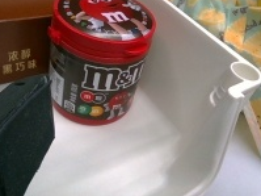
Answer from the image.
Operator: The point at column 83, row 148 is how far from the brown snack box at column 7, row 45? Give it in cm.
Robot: 8.6
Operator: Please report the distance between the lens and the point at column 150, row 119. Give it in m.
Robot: 0.223
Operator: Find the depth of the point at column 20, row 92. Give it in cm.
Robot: 8.7
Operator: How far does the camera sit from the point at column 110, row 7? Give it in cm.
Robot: 17.8
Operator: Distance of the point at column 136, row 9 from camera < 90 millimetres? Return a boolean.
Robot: False
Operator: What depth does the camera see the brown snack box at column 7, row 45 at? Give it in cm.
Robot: 19.6
